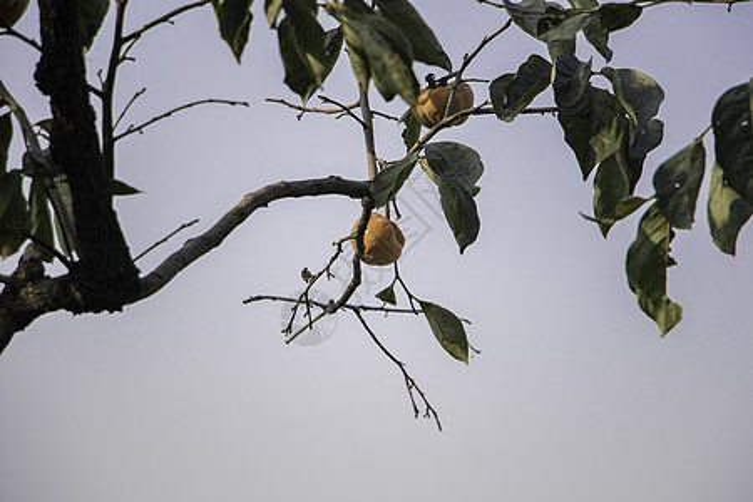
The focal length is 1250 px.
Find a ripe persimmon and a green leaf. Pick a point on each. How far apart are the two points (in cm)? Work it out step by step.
Ripe persimmon: pixel (439, 104), depth ≈ 159.4 cm
Green leaf: pixel (653, 270), depth ≈ 123.6 cm
Offset in the image plane ≈ 28.2 cm
Depth offset = 159.4 - 123.6 = 35.8 cm
Total distance = sqrt(offset in the image plane^2 + depth offset^2) = sqrt(28.2^2 + 35.8^2) = 45.6 cm
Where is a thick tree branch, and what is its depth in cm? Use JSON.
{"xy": [240, 218], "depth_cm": 126.7}
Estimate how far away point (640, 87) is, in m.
1.31
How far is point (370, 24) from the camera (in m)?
1.04
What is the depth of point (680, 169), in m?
1.15
